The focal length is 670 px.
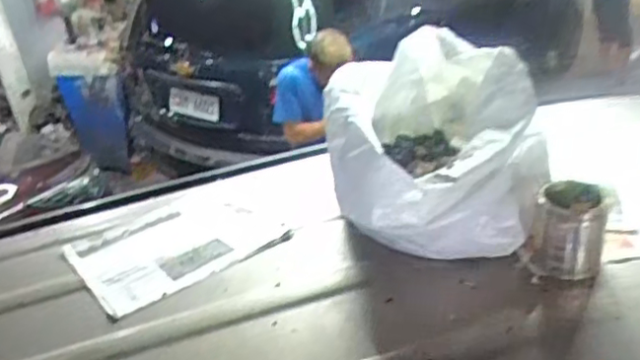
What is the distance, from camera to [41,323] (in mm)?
1018

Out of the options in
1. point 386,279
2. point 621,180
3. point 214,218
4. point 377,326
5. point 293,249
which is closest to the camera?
point 377,326

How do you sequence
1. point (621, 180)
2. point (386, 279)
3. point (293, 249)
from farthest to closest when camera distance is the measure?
point (621, 180) > point (293, 249) > point (386, 279)

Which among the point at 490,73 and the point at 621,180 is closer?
the point at 490,73

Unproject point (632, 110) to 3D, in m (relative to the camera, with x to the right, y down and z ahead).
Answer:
(0.676, -0.149, 1.445)

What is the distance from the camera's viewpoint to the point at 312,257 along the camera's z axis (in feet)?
3.533

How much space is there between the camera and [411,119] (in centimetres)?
123.5

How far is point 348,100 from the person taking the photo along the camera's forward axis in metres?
1.044

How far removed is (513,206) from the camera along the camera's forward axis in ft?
3.286

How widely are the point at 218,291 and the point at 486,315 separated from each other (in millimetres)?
398

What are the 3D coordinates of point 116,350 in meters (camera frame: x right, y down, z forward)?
(-0.278, 0.234, 0.904)

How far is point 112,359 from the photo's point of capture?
2.928ft

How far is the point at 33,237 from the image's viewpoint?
1.276 meters

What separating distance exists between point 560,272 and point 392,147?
1.074 ft

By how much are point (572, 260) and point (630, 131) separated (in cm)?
58.9

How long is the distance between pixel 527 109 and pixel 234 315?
545mm

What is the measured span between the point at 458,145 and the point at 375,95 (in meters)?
0.185

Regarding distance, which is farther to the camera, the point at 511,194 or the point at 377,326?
the point at 511,194

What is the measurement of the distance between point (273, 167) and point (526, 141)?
0.589 metres

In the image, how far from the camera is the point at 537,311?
2.904ft

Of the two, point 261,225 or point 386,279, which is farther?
point 261,225

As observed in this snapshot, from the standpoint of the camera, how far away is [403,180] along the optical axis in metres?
0.898

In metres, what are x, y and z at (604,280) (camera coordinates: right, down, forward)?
(0.408, 0.144, 0.950)
